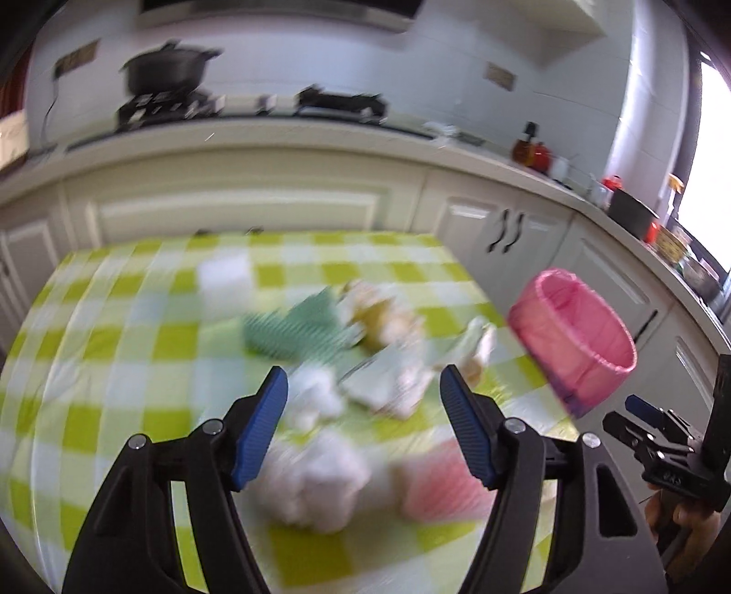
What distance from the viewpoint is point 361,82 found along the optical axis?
0.78 meters

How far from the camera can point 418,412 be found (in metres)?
0.27

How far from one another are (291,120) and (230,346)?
0.35 m

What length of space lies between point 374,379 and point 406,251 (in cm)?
32.4

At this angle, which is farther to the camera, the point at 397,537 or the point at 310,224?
the point at 310,224

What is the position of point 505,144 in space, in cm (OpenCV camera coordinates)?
(67.5, -74.4, 106.9)

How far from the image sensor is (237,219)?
45.6 cm

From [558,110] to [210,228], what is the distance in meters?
1.37

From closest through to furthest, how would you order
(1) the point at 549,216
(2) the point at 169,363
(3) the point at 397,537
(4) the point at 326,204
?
(3) the point at 397,537 < (2) the point at 169,363 < (4) the point at 326,204 < (1) the point at 549,216

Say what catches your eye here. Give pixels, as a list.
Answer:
- stove pot (167, 69)

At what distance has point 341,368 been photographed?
0.952ft

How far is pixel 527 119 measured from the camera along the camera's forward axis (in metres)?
0.99

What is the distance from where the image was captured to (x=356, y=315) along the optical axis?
0.30 meters

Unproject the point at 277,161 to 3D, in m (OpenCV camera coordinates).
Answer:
(-0.142, -0.229, 0.406)

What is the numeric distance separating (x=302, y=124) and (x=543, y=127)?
117.4 cm

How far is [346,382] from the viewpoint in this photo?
0.822 ft

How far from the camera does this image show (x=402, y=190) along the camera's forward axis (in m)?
0.52
